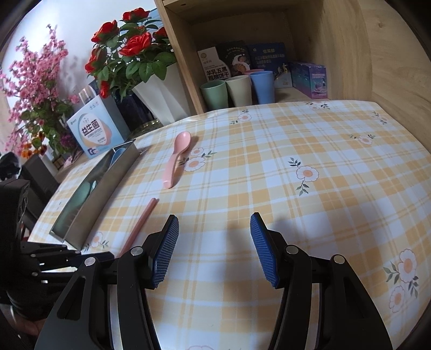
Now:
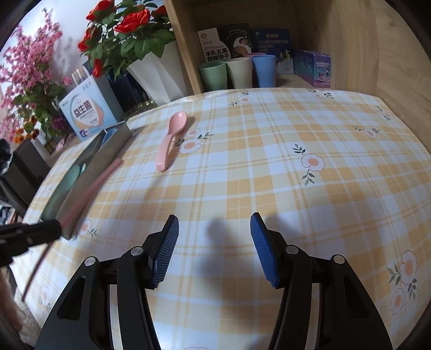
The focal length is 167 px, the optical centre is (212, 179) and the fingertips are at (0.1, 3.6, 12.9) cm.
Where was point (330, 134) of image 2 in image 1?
[325, 145]
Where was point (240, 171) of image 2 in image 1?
[240, 185]
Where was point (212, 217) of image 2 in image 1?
[214, 228]
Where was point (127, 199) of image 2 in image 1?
[136, 214]
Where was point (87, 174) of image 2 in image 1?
[97, 191]
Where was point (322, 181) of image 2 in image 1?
[316, 190]
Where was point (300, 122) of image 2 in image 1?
[296, 136]
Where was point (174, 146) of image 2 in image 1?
[180, 165]
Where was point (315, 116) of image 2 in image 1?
[311, 129]
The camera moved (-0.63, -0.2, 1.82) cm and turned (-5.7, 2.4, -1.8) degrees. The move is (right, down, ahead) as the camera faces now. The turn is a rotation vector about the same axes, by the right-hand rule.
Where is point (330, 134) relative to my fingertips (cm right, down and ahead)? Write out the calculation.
Match in image 1: (325, 145)
Lens distortion: too large to triangulate
Depth by eye ≈ 19.8 cm
Right of the camera ≈ 17.6 cm
Down from the camera ≈ -6.7 cm
From the fingertips = (right, down, depth) - fingertips = (17.6, -6.7, 19.8) - (0.1, 3.6, 12.9) = (17.5, -10.3, 6.9) cm
Between the fingers? no
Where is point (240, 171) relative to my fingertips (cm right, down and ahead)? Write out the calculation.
Match in image 1: (240, 185)
Lens distortion: small
Without the rotation = (240, 185) rotated by (5.7, -2.4, 1.8) degrees = (233, 169)
Shift in x = 233 - 240 = -7 px, too small to triangulate
Depth by eye ≈ 19.0 cm
Right of the camera = (x - centre x) × depth / focal length = (240 - 212) × 19.0 / 167 = 3.2 cm
Down from the camera = (y - centre y) × depth / focal length = (171 - 179) × 19.0 / 167 = -0.9 cm
From the fingertips = (right, down, depth) - fingertips = (3.2, -0.9, 19.0) - (0.1, 3.6, 12.9) = (3.1, -4.5, 6.1) cm
Between the fingers? no
